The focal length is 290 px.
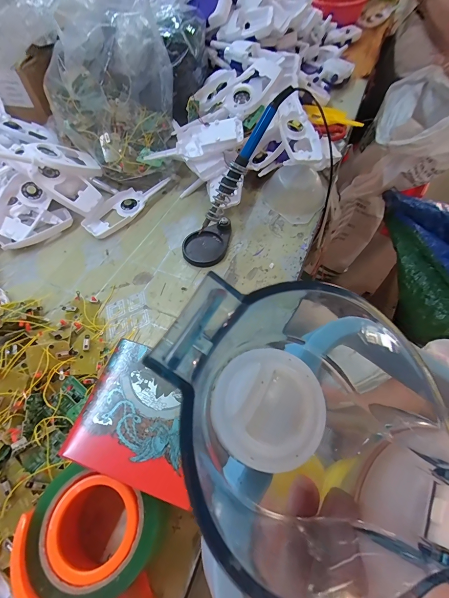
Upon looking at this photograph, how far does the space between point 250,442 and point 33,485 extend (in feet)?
1.019

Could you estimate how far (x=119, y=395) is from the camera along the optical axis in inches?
10.04

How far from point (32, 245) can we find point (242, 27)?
0.572 metres

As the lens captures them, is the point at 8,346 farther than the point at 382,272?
No

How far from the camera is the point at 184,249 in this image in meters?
0.447

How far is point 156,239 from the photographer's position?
472 millimetres

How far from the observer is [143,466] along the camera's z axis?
227mm

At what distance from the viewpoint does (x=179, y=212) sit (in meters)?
0.503

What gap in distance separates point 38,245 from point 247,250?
33.9cm

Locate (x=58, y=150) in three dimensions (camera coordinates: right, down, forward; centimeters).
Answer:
(-26.0, -23.3, 45.4)

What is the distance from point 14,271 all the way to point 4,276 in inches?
0.58

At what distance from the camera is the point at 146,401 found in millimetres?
251

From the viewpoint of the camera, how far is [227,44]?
570 mm

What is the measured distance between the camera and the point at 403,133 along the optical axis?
0.685m

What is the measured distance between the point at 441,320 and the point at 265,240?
0.526 m

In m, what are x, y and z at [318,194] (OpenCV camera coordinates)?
(0.156, -0.174, 0.482)

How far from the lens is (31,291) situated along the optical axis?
42.1cm

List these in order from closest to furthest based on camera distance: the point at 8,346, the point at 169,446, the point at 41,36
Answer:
the point at 169,446 < the point at 8,346 < the point at 41,36

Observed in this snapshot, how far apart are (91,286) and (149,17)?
408mm

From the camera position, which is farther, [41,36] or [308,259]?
[308,259]

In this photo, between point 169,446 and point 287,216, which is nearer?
point 169,446

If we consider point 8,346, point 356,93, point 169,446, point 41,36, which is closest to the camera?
point 169,446

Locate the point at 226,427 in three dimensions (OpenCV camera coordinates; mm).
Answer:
(1, 32, 71)
